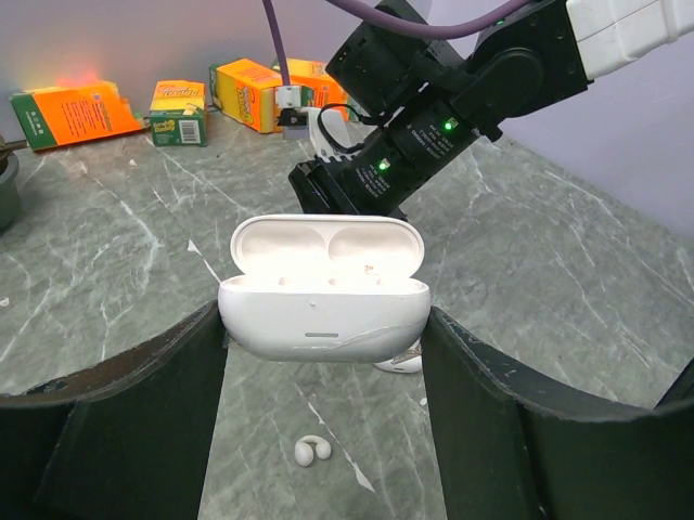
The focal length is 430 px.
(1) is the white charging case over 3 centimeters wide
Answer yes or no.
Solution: Yes.
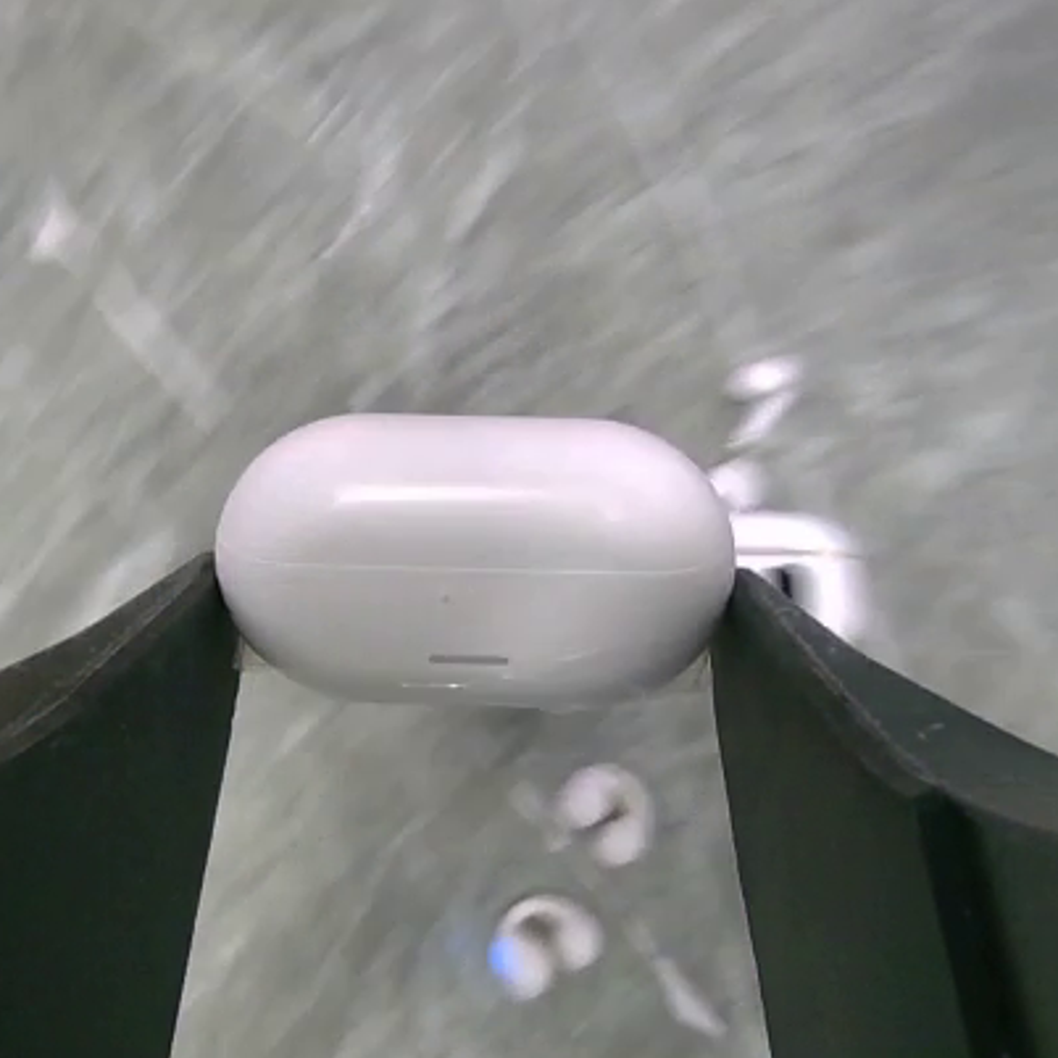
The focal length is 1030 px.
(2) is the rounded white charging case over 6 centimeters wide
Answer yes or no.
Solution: No.
